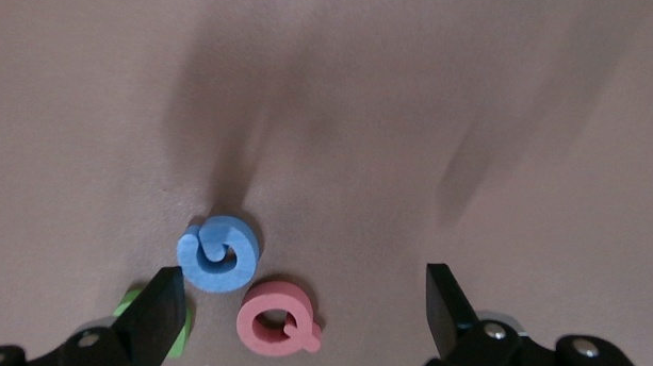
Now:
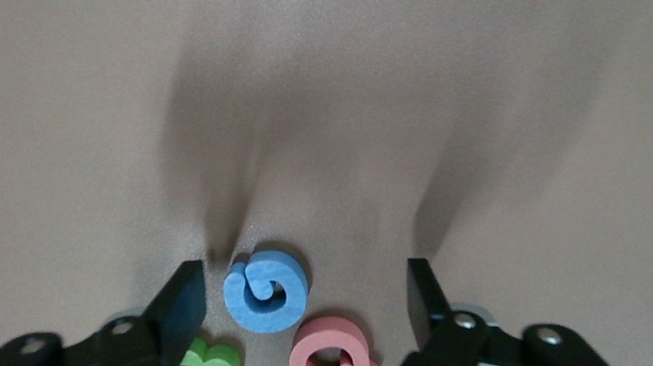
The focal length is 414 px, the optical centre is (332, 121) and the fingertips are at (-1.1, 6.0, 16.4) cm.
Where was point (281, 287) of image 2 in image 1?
[233, 251]
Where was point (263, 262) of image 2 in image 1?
[217, 226]
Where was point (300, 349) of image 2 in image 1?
[248, 309]
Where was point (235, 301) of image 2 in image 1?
[188, 261]
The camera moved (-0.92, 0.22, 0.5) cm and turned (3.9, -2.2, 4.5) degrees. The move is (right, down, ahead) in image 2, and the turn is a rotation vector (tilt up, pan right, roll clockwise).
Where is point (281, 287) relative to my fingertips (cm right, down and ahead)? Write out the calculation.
Match in image 1: (233, 251)
Lens distortion: small
With the camera's turn undone = (233, 251) rotated by (-3.9, 2.2, -4.5) degrees = (259, 288)
Shift in x = 259 − 281 = -22 px
Pixels from centre = 259 − 332 = -73 px
Depth = (focal length × move right − pixels from centre × move ahead) / shift = (414 × (-0.92) − (-73) × 0.5) / (-22) = (-380.88 − (-36.5)) / (-22) = -344.38 / (-22) = 15.7 cm
Right of the camera = (x − centre x) × depth / focal length = (281 − 332) × 15.7 / 414 = -1.9 cm
Down from the camera = (y − centre y) × depth / focal length = (287 − 121) × 15.7 / 414 = 6.3 cm
From the fingertips = (right, down, depth) − fingertips = (-1.9, 6.3, 15.7) − (-1.1, 6.0, 16.4) = (-0.8, 0.3, -0.7) cm
Would closing now pinch that exact spot? yes
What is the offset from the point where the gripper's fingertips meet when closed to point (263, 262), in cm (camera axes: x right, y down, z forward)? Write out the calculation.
Match in image 1: (217, 226)
Lens distortion: small
With the camera's turn undone = (217, 226) rotated by (-3.9, 2.2, -4.5) degrees = (242, 264)
Shift in x = 242 − 263 = -21 px
Pixels from centre = 242 − 332 = -90 px
Depth = (focal length × move right − pixels from centre × move ahead) / shift = (414 × (-0.92) − (-90) × 0.5) / (-21) = (-380.88 − (-45)) / (-21) = -335.88 / (-21) = 16.0 cm
Right of the camera = (x − centre x) × depth / focal length = (263 − 332) × 16.0 / 414 = -2.7 cm
Down from the camera = (y − centre y) × depth / focal length = (262 − 121) × 16.0 / 414 = 5.4 cm
From the fingertips = (right, down, depth) − fingertips = (-2.7, 5.4, 16.0) − (-1.1, 6.0, 16.4) = (-1.6, -0.6, -0.4) cm
Would closing now pinch that exact spot? yes
